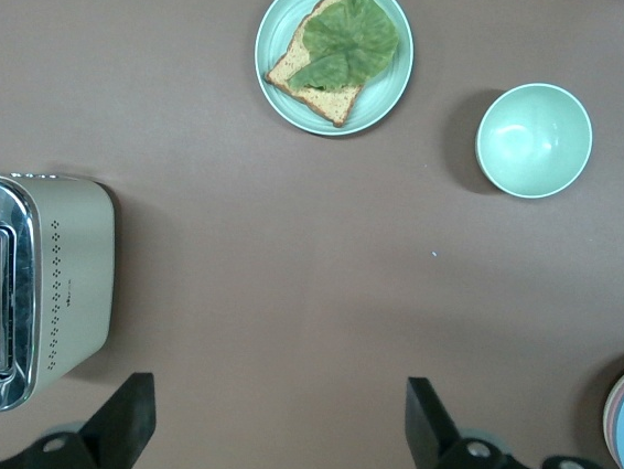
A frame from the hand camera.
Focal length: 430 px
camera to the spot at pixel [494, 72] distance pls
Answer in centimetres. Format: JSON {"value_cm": 56}
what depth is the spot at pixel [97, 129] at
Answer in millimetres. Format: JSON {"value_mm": 583}
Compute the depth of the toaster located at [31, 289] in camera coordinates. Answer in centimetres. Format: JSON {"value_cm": 43}
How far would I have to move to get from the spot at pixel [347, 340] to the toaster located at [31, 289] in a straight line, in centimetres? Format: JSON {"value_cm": 39}
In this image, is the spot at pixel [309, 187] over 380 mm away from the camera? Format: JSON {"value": true}
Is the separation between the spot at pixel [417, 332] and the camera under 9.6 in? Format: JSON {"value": false}
